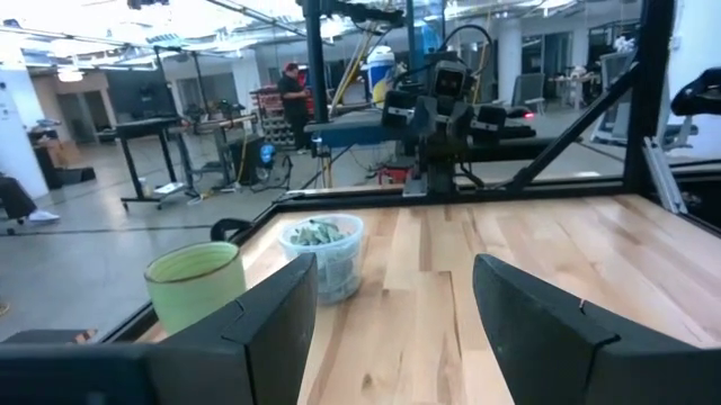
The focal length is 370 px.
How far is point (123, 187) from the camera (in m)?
3.784
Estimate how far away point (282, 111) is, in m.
3.452
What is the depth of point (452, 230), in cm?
47.8
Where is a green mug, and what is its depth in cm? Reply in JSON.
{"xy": [196, 276], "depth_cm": 31.2}
